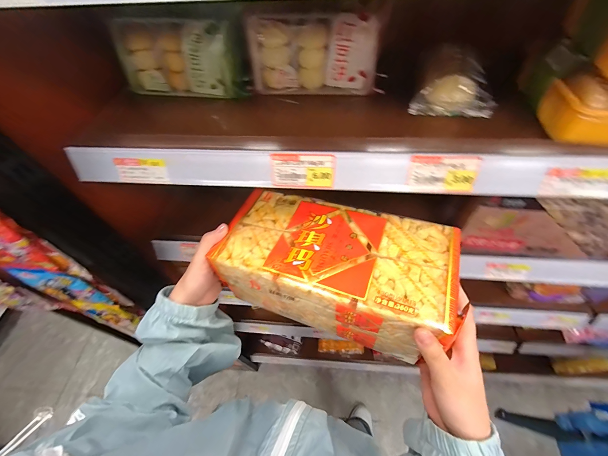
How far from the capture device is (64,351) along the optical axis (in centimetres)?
138.4

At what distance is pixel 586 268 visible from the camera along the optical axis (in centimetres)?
41.4

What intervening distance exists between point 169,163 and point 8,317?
2.044 meters

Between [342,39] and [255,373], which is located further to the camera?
[255,373]

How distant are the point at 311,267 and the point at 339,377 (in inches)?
46.82

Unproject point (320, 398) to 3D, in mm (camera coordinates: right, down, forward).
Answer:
(74, 785, 1225)

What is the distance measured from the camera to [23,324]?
4.920 feet

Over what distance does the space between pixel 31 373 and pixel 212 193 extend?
1.585 meters

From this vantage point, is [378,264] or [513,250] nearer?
[378,264]

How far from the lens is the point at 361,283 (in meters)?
0.247

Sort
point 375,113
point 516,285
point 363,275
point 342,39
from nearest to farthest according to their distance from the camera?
point 363,275 < point 342,39 < point 375,113 < point 516,285

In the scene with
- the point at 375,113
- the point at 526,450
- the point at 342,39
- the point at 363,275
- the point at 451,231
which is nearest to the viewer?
the point at 363,275

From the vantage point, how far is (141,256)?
56.4 centimetres

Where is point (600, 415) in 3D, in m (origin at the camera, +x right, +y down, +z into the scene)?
(0.604, 0.381, 0.542)

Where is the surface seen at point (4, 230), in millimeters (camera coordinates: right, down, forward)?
(-299, 2, 267)

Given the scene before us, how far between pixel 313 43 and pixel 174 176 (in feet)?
0.773

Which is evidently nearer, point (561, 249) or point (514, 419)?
point (561, 249)

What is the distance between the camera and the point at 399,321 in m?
0.231

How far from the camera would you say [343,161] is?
0.289 meters

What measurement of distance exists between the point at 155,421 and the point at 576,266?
61.9 cm

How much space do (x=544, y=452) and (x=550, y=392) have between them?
272mm

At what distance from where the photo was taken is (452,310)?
0.225 m

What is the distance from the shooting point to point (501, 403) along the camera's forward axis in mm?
1184
